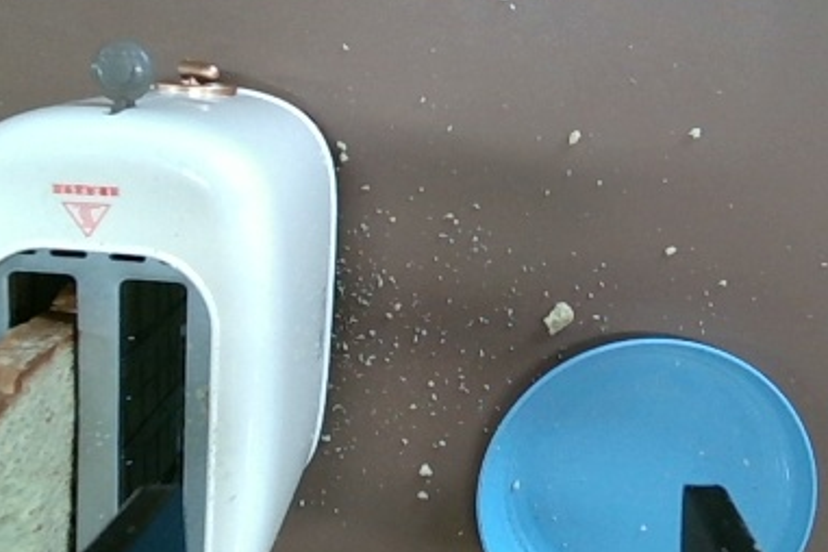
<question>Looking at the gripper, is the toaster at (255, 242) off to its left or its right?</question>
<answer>My answer: left.</answer>
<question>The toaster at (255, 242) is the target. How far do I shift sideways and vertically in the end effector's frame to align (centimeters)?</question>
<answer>Go 7.9 centimeters to the left and 2.7 centimeters up.</answer>
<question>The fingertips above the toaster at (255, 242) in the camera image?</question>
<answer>No.</answer>
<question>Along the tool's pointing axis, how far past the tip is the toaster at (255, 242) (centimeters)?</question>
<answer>The toaster at (255, 242) is 15.9 centimeters ahead.</answer>
